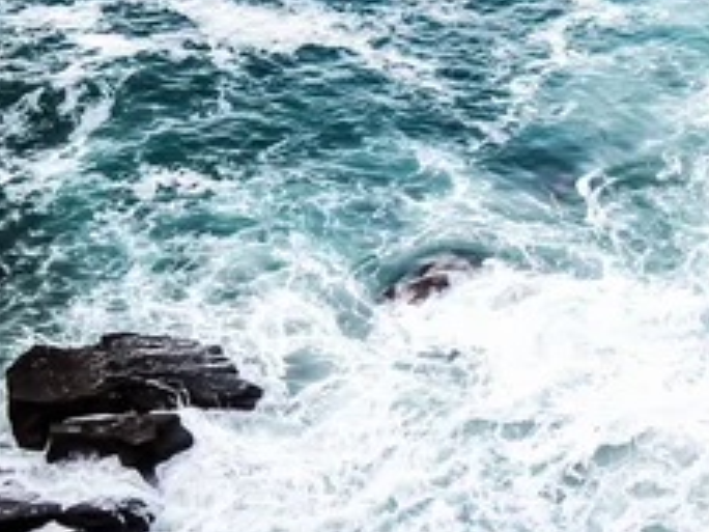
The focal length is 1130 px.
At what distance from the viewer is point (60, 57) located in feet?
110

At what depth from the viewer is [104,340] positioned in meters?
24.1

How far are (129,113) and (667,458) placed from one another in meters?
17.7

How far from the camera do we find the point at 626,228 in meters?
26.0

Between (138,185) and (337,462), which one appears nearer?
(337,462)

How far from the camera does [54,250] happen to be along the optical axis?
2742cm

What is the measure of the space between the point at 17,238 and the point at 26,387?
599 cm

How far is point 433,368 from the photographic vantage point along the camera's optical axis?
921 inches

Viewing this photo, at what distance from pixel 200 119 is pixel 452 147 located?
6803mm

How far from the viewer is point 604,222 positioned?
26307 millimetres

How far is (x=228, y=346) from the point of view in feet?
80.5

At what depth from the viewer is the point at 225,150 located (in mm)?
30103

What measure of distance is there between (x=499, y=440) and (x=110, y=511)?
709cm

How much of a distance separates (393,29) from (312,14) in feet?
8.62

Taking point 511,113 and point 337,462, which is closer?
point 337,462

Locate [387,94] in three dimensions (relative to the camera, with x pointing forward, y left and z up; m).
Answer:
(31.47, -0.97, 4.68)

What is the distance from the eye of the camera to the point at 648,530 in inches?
765

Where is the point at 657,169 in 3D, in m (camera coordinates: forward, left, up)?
(27.41, -7.54, 2.42)

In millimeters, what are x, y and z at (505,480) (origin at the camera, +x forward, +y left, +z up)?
(20863, -2813, -4014)

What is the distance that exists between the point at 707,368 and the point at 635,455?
8.82 ft

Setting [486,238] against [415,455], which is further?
[486,238]
